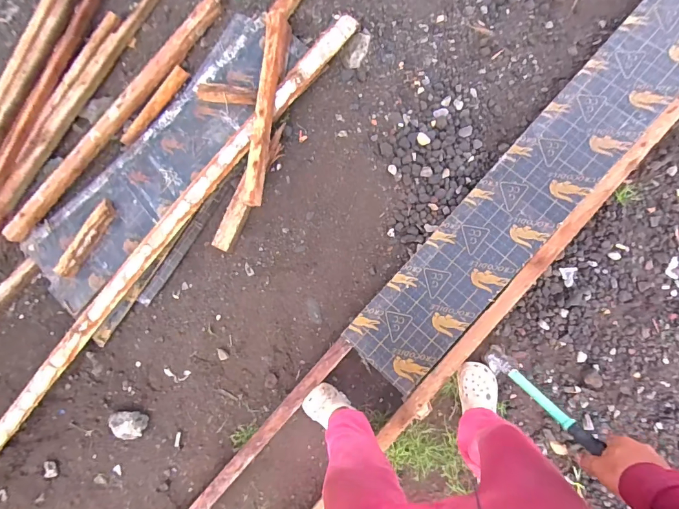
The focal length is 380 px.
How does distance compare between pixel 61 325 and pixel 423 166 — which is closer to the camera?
pixel 423 166

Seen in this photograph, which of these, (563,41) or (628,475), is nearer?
(628,475)

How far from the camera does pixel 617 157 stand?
1062 mm

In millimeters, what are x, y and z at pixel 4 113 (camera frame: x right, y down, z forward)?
(-1114, -471, 1279)

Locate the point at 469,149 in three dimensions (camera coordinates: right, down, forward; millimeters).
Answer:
(402, -326, 1192)

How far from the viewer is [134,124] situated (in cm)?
136.0

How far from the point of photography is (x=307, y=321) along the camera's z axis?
4.020 ft

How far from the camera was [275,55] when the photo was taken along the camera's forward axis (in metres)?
1.182

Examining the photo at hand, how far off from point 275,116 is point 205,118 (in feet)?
0.951

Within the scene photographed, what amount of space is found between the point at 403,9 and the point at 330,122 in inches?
16.82

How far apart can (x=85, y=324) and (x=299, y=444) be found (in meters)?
0.788

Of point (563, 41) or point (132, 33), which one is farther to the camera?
point (132, 33)

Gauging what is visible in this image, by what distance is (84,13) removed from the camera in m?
1.313

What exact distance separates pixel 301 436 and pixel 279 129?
0.970 meters

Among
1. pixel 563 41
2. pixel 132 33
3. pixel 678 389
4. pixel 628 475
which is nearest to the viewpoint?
pixel 628 475

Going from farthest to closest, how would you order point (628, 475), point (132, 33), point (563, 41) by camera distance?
point (132, 33), point (563, 41), point (628, 475)

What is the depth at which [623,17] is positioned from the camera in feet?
3.767

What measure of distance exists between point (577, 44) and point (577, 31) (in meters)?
0.045

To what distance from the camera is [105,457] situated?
4.147 ft

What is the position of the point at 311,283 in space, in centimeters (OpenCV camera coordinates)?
(-9.0, 9.4, 122.6)

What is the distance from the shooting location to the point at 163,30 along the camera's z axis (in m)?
1.367

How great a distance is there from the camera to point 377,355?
3.699ft

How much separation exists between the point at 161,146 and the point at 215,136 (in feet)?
0.664
